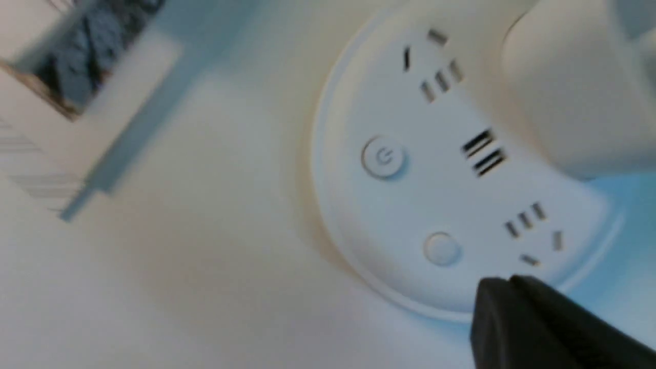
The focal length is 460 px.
Input: I need the width of the plain button seen at [442, 248]. [centimeters]
Output: 1.5 cm
Input: Edge to edge, how wide is the power button seen at [384, 156] (centimeters)?
Output: 1.6 cm
